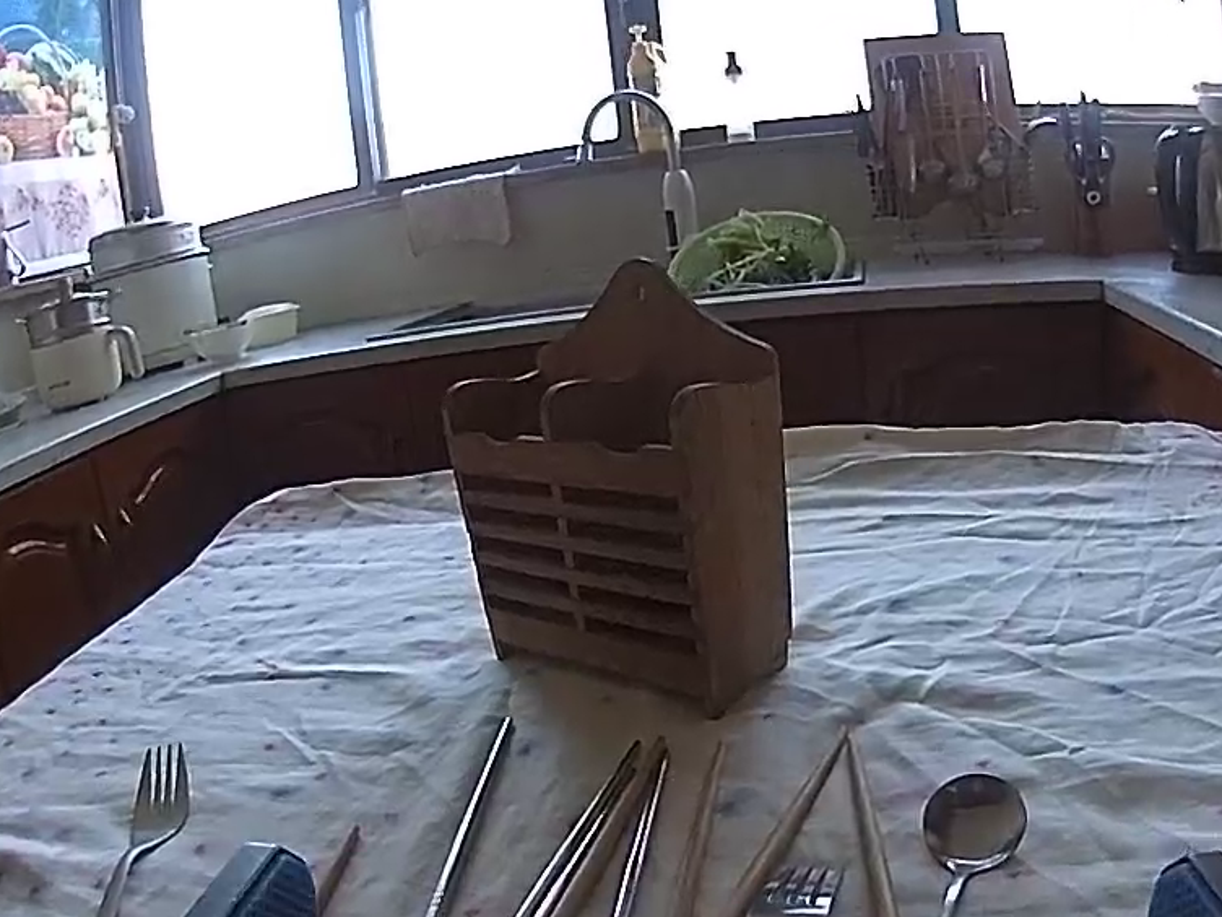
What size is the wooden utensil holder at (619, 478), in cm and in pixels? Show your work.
Real size ≈ 18.3 cm
Opposite edges: (605, 290), (628, 676)
Apparent size = √((628 - 605)² + (676 - 290)²) = 387 px
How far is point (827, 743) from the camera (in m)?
0.392
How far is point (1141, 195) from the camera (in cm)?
161.5
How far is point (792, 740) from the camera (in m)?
0.397
